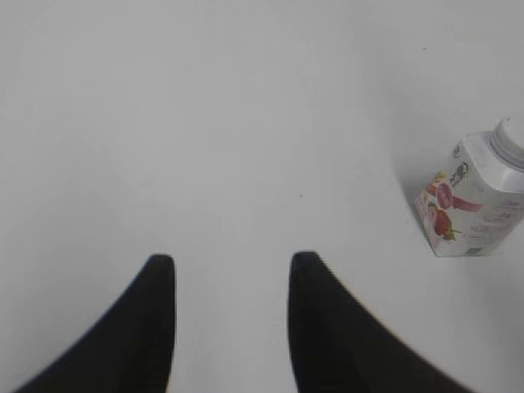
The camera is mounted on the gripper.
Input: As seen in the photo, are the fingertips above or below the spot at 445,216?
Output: below
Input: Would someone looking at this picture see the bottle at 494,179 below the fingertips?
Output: no
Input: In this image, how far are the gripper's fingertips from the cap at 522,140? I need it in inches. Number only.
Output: 11.9
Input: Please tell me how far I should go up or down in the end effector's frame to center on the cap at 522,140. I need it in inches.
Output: down by 1.9
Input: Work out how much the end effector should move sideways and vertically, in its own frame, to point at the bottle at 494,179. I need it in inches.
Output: right by 7.3 / down by 3.0
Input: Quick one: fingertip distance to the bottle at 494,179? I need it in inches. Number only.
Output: 11.8
